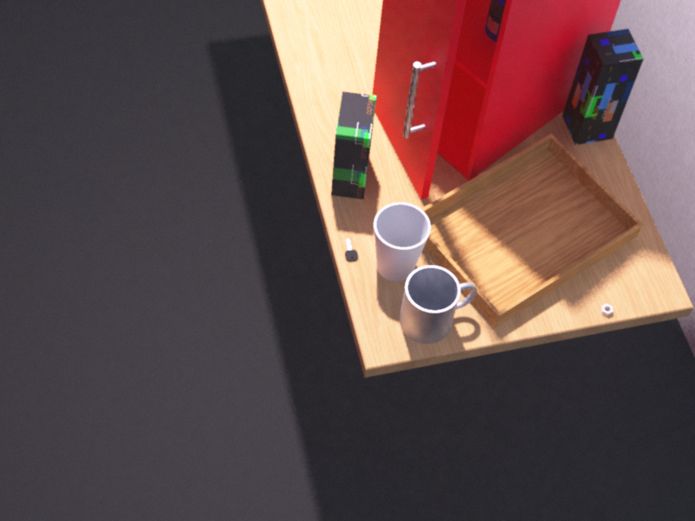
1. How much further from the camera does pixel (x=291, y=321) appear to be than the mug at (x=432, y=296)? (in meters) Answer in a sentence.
From the camera, pixel (x=291, y=321) is more distant than the mug at (x=432, y=296) by 0.82 m.
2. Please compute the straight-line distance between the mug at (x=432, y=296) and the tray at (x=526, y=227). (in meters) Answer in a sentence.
Going straight from the mug at (x=432, y=296) to the tray at (x=526, y=227) covers 0.22 m.
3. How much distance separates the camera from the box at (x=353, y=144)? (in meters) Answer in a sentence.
The distance from the camera to the box at (x=353, y=144) comes out to 1.86 m.
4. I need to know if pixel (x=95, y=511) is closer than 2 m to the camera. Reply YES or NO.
NO
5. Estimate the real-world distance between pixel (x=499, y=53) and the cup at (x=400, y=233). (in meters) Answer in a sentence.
distance from pixel (x=499, y=53) to the cup at (x=400, y=233) is roughly 0.33 m
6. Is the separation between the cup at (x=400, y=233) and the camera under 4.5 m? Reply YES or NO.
YES
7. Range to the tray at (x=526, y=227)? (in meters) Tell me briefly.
The tray at (x=526, y=227) is at a depth of 1.96 m.
